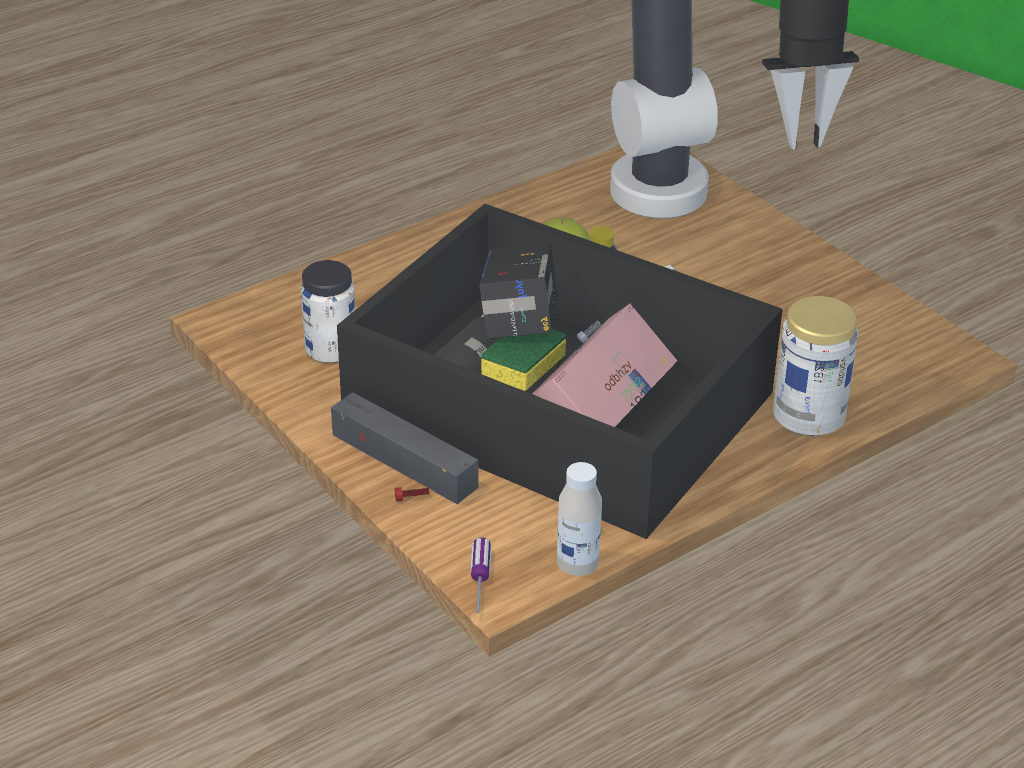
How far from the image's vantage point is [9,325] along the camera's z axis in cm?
372.0

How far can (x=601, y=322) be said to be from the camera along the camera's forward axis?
2274 mm

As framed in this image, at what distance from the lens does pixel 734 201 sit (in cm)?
252.9

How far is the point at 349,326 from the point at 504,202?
49.3 centimetres

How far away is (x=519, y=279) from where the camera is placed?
6.817ft

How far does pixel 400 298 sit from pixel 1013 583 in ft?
4.787

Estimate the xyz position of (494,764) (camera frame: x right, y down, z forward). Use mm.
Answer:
(-26, 573, 2850)

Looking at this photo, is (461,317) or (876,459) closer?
(461,317)

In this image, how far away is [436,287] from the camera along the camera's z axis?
223.4cm

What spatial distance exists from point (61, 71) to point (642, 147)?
2.487 m

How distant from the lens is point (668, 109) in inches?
95.06

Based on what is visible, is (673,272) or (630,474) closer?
(630,474)

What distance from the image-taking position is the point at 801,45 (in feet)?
6.636

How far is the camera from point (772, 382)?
7.180ft

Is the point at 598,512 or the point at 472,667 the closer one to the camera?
the point at 598,512

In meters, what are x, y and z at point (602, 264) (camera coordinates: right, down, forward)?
(0.106, -0.140, 2.224)

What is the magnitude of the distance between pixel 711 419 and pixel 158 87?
108.14 inches

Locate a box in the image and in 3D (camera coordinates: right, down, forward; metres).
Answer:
(610, 369), at (0.110, -0.016, 2.121)
